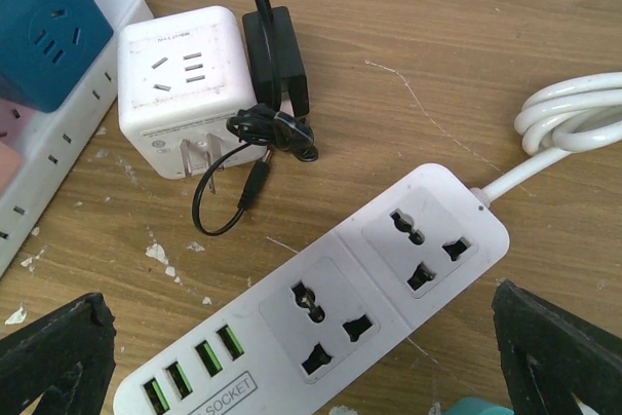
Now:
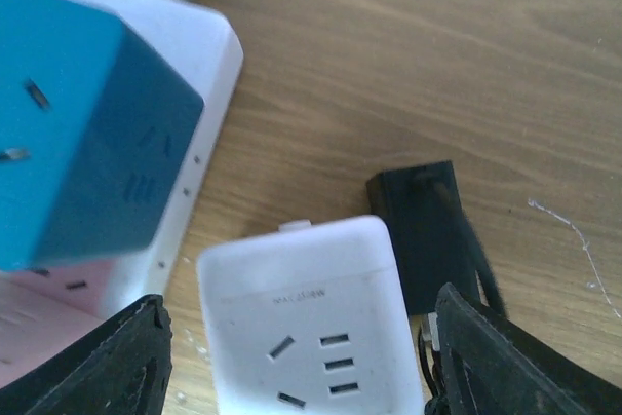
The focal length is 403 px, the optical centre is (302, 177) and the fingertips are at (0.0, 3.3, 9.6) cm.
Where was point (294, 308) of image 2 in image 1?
[169, 42]
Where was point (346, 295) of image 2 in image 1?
[201, 34]
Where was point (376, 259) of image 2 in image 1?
[221, 17]
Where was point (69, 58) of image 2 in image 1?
out of view
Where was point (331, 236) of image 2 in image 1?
[196, 11]
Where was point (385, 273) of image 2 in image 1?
[226, 24]
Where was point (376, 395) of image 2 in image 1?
[215, 79]
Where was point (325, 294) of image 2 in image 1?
[189, 34]
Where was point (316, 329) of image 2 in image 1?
[182, 52]
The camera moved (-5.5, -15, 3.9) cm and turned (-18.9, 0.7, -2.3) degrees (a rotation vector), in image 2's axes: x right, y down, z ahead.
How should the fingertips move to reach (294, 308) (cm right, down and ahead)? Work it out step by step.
Same point in image 1: (169, 42)
Lens distortion: small
Without the rotation = (169, 42) rotated by (18.9, -0.7, 2.3) degrees = (146, -140)
Disparity in y = -140 − 308 = -448 px
Pixels from centre = -140 − 177 = -317 px
Depth = (focal length × move down − pixels from centre × move ahead) / disparity = (403 × (-15) − (-317) × 3.9) / (-448) = (-6045 − (-1236.3)) / (-448) = -4808.7 / (-448) = 10.7 cm
Right of the camera = (x − centre x) × depth / focal length = (294 − 302) × 10.7 / 403 = -0.2 cm
Down from the camera = (y − centre y) × depth / focal length = (308 − 177) × 10.7 / 403 = 3.5 cm
Offset = (right, down, depth) − fingertips = (-0.2, 3.5, 10.7) − (0.0, 3.3, 9.6) = (-0.2, 0.2, 1.1) cm
Between the fingers? maybe
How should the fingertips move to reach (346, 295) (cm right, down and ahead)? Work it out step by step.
Same point in image 1: (201, 34)
Lens distortion: small
Without the rotation = (201, 34) rotated by (18.9, -0.7, 2.3) degrees = (184, -149)
Disparity in y = -149 − 295 = -444 px
Pixels from centre = -149 − 177 = -326 px
Depth = (focal length × move down − pixels from centre × move ahead) / disparity = (403 × (-15) − (-326) × 3.9) / (-444) = (-6045 − (-1271.4)) / (-444) = -4773.6 / (-444) = 10.8 cm
Right of the camera = (x − centre x) × depth / focal length = (346 − 302) × 10.8 / 403 = 1.2 cm
Down from the camera = (y − centre y) × depth / focal length = (295 − 177) × 10.8 / 403 = 3.2 cm
Offset = (right, down, depth) − fingertips = (1.2, 3.2, 10.8) − (0.0, 3.3, 9.6) = (1.2, -0.1, 1.2) cm
Between the fingers? maybe
